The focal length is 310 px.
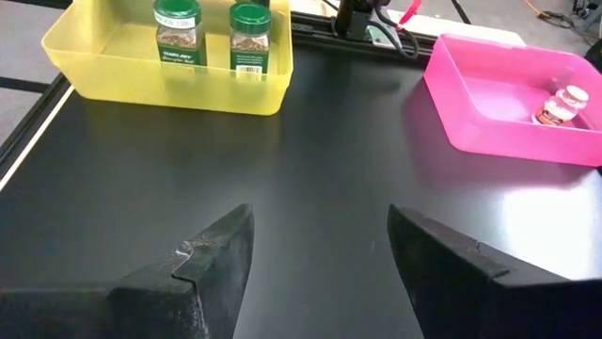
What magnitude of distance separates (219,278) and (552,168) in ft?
1.65

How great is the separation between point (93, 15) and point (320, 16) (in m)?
0.33

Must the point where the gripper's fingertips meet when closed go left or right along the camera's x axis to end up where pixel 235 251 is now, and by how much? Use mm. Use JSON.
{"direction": "left", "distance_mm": 27}

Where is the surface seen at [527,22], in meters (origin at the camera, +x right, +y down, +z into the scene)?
(2.121, -1.358, 2.819)

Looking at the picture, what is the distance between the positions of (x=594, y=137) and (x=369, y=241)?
325 millimetres

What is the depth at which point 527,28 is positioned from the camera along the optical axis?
272.6 cm

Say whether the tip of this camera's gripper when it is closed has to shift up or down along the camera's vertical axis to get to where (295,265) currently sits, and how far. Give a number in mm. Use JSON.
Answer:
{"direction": "down", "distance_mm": 68}

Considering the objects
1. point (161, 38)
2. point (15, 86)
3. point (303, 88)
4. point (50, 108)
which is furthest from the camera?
point (15, 86)

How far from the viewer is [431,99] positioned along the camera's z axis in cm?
46.5

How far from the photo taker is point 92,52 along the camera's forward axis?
1.229 feet

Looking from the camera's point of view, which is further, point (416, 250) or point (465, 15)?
point (465, 15)

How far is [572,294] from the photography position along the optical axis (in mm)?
43

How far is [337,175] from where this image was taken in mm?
345

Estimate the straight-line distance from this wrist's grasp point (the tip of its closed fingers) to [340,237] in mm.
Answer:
199

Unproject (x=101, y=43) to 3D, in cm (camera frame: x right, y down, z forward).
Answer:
(-25.6, -16.1, 39.3)

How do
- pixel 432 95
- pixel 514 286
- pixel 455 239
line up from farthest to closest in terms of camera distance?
pixel 432 95
pixel 455 239
pixel 514 286

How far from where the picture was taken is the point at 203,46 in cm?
35.1

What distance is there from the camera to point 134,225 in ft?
0.89

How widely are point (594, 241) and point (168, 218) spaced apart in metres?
0.47

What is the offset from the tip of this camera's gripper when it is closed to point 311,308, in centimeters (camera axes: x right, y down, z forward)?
(0.0, 9.9, 14.7)

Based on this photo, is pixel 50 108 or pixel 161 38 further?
pixel 50 108

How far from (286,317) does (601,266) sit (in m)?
0.35

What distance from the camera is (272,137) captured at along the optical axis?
1.190ft

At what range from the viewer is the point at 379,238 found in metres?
0.31

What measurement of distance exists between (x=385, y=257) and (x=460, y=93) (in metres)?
0.24

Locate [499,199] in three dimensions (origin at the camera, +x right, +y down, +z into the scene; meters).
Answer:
(0.241, 0.037, 0.365)

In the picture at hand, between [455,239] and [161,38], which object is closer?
[455,239]
